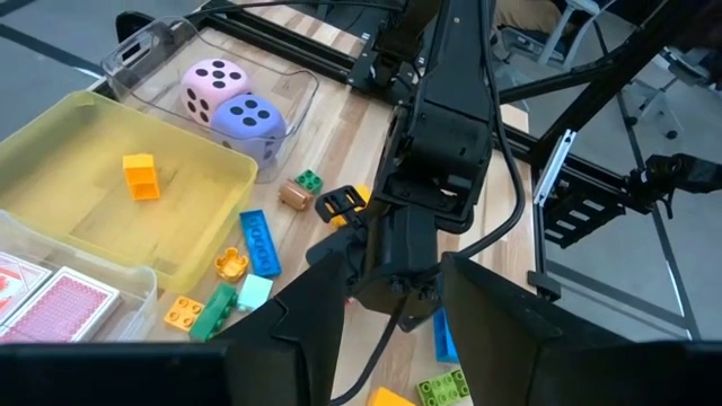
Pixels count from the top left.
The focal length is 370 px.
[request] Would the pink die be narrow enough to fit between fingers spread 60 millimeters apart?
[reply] Nope.
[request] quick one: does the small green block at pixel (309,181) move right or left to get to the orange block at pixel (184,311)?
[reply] Left.
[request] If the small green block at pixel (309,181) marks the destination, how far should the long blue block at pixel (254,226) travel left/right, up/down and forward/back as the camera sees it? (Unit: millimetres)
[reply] Right by 65 millimeters, up by 65 millimeters, forward by 61 millimeters.
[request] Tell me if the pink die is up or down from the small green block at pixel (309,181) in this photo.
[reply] Up.
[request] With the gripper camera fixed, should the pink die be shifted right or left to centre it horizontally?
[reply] Right.
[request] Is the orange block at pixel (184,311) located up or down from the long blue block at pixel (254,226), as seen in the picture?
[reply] Down.
